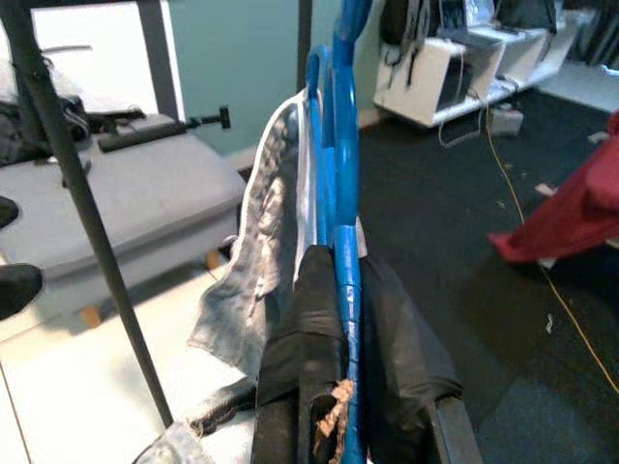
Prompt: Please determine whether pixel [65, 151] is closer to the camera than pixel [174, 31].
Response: Yep

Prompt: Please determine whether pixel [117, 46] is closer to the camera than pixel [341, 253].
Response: Nope

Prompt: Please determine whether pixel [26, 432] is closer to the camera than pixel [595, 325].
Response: Yep

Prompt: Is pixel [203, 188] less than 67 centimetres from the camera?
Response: Nope

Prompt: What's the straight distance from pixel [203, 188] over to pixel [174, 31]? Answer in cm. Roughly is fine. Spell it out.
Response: Fifty-eight centimetres

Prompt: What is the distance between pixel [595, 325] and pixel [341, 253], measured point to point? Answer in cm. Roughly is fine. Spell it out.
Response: One hundred thirty-one centimetres

